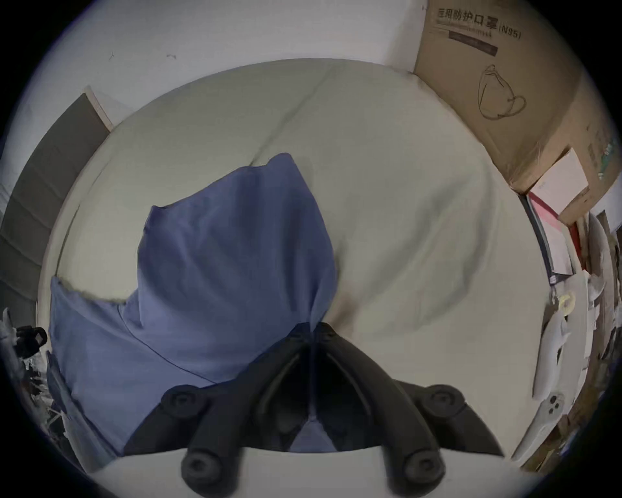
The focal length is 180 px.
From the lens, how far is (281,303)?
5.01 inches

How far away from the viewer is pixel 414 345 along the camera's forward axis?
0.104 meters

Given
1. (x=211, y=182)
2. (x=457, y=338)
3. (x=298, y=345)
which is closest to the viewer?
(x=298, y=345)

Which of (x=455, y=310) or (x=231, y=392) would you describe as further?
(x=455, y=310)

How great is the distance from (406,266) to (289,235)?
0.302 feet

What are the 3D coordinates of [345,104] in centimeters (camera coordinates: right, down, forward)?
(5.2, -21.9, 22.0)

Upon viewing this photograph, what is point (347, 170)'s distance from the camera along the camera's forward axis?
0.531 ft

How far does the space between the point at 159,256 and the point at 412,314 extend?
22.7cm

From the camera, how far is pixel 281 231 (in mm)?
141

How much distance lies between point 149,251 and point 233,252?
0.334ft

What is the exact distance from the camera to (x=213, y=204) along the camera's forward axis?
154mm

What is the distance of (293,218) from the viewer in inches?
5.66

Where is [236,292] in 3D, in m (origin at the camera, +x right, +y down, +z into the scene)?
(-0.057, 0.033, 0.131)

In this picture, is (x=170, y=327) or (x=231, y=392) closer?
(x=231, y=392)

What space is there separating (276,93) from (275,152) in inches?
7.46

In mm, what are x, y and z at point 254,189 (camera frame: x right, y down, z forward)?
(-51, -55, 157)

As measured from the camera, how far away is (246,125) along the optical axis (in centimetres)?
20.0

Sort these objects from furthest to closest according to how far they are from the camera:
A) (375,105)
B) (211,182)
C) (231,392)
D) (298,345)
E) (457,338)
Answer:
(375,105), (211,182), (457,338), (298,345), (231,392)

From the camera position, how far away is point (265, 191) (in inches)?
6.12

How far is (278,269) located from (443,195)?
0.577ft

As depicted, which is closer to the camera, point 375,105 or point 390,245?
point 390,245

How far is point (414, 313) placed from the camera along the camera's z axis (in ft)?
0.370
